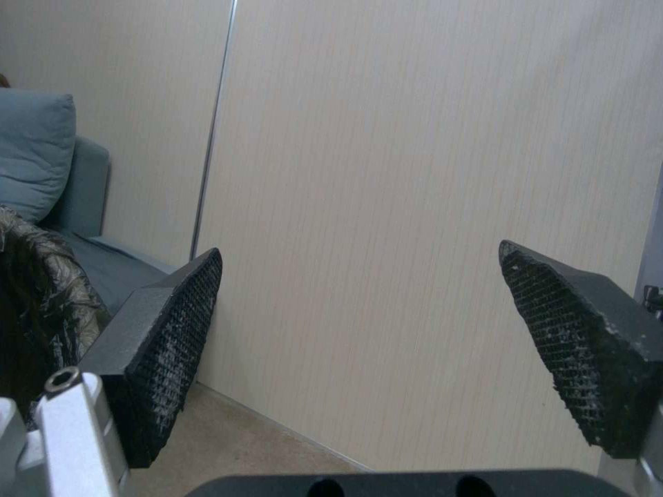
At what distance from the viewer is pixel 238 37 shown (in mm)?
1141

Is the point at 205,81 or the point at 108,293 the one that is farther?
the point at 205,81

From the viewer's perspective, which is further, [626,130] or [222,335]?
[222,335]

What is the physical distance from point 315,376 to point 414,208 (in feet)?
1.66

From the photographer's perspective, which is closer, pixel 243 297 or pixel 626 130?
pixel 626 130

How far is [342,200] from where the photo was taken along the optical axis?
3.472 feet

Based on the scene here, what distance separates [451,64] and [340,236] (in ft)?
1.62

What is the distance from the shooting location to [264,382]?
1.14m

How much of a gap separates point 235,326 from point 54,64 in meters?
1.11

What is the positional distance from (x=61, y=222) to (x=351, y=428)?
1132 mm

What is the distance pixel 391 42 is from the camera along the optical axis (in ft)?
3.31

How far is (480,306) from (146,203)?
46.45 inches

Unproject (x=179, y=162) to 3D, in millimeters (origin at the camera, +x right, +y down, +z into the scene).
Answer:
(-556, -236, 1214)

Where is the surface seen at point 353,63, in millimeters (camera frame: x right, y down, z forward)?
(60, -432, 1042)

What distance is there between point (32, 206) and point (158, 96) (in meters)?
0.47

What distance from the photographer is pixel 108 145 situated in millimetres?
1293

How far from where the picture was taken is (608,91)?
0.86 m

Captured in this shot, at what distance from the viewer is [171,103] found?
3.982 ft

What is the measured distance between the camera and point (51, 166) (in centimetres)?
111.0

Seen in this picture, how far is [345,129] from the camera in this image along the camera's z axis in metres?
1.05

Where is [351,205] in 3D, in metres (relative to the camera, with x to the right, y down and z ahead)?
(0.054, -0.103, 1.050)
